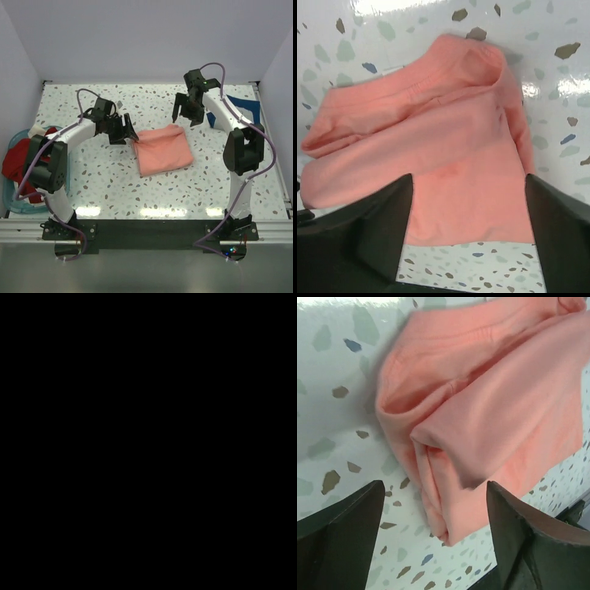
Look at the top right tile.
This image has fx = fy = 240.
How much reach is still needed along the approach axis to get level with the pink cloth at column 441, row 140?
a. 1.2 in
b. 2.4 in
b
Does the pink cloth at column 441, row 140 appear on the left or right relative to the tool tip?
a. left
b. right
a
